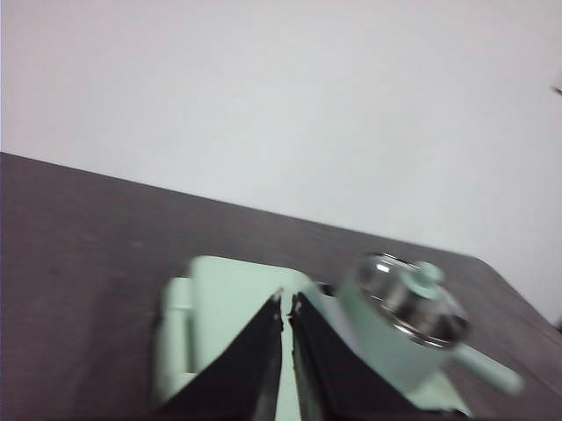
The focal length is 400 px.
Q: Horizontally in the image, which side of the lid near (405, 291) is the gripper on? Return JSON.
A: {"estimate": "left"}
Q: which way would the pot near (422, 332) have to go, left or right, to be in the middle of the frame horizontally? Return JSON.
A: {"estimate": "left"}
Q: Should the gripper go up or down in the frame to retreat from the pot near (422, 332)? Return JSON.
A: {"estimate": "up"}
